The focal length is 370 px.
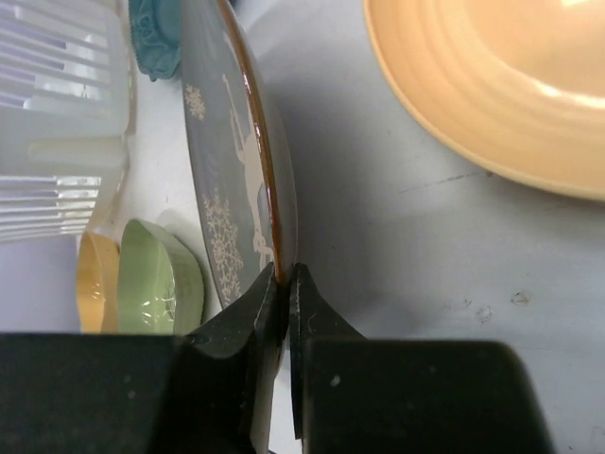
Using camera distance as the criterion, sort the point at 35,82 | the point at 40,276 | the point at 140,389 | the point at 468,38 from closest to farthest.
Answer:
1. the point at 140,389
2. the point at 468,38
3. the point at 35,82
4. the point at 40,276

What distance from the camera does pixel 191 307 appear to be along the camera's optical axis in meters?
0.294

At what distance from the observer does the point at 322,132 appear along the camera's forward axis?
206 mm

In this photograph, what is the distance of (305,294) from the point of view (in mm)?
109

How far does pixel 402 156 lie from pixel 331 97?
0.058m

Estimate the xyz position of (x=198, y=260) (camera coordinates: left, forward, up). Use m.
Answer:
(0.090, 0.322, -0.024)

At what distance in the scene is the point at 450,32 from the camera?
5.55 inches

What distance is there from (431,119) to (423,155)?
0.034m

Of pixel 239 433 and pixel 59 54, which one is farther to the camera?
pixel 59 54

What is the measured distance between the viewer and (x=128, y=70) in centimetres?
43.5

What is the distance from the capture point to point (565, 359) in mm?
123

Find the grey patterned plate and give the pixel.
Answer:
(241, 170)

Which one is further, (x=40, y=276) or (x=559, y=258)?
(x=40, y=276)

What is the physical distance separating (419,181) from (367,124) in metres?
0.042

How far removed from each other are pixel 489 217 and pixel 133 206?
0.422 metres

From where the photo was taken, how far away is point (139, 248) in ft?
1.234

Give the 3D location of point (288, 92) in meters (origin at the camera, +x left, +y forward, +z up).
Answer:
(0.009, 0.226, 0.086)

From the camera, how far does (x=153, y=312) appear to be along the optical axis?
387 millimetres
